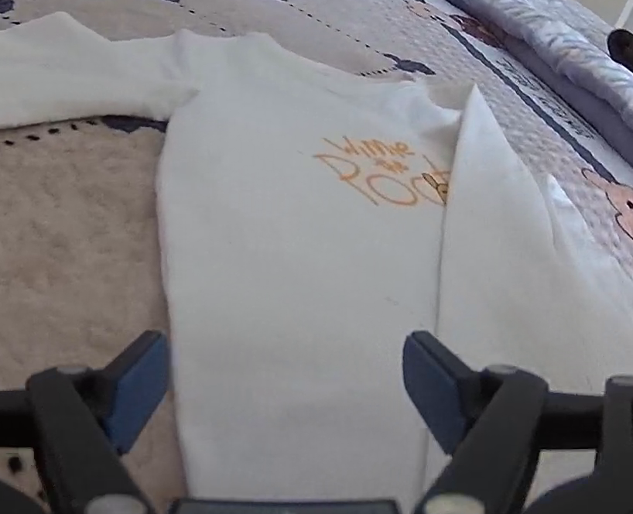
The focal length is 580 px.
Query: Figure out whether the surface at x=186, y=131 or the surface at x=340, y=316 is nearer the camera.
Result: the surface at x=340, y=316
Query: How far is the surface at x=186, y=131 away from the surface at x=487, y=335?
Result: 20.0 centimetres
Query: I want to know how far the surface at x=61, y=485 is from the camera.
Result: 6.5 centimetres
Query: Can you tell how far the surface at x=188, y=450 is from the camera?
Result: 18.2 centimetres
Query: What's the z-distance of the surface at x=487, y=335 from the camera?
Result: 29.5 centimetres
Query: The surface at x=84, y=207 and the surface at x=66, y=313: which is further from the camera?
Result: the surface at x=84, y=207
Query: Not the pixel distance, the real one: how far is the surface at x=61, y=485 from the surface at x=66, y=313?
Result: 15.8 centimetres
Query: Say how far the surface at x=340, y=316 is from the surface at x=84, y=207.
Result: 13.0 centimetres
